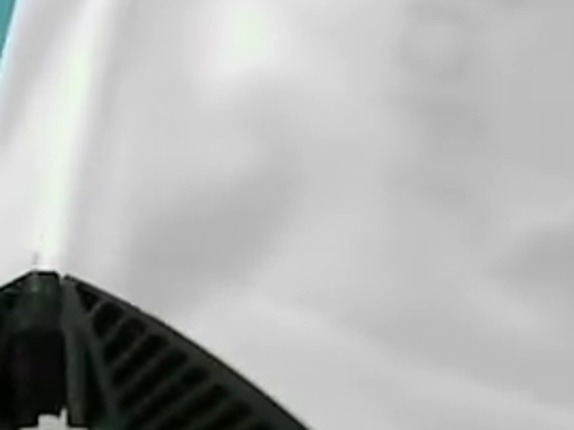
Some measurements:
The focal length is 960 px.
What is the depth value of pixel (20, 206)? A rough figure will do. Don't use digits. One hundred forty-nine millimetres.
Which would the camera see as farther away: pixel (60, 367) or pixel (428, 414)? Pixel (428, 414).
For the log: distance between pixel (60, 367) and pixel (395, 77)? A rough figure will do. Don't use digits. Seventy-seven millimetres.
